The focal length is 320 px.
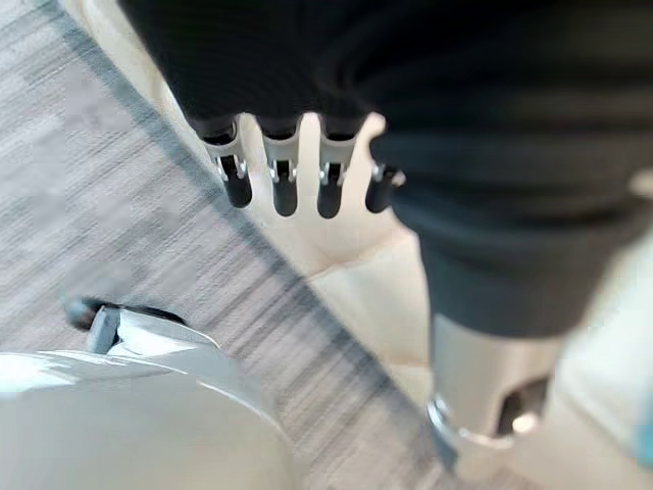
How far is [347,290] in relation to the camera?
1.413 ft

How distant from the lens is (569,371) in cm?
28.7

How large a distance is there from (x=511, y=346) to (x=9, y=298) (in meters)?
0.738

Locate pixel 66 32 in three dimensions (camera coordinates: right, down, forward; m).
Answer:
(-0.510, -0.446, 0.601)

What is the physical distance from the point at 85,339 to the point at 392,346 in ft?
1.696

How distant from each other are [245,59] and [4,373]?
234mm

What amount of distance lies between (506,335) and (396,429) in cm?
67.3

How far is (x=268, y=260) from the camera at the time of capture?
633 mm

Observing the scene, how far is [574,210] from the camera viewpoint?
1.95 inches

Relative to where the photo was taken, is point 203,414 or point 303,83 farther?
point 203,414

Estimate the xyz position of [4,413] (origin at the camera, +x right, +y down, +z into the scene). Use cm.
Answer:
(-15.9, 7.2, 15.2)

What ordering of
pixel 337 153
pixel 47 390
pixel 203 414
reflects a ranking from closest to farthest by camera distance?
pixel 337 153, pixel 47 390, pixel 203 414

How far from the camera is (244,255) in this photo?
0.623 m

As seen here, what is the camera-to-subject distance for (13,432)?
145 millimetres

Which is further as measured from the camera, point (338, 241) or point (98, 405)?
point (338, 241)

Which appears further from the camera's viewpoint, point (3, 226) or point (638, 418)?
point (3, 226)

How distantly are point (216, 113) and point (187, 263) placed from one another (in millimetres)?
573

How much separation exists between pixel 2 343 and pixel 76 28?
594mm

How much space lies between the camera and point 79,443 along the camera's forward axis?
6.15 inches

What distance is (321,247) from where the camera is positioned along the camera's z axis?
1.327 ft

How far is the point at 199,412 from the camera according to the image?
227 millimetres

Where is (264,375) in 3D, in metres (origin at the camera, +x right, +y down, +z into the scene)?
(-0.131, 0.210, 0.609)

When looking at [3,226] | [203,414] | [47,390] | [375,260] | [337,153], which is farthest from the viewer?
[3,226]
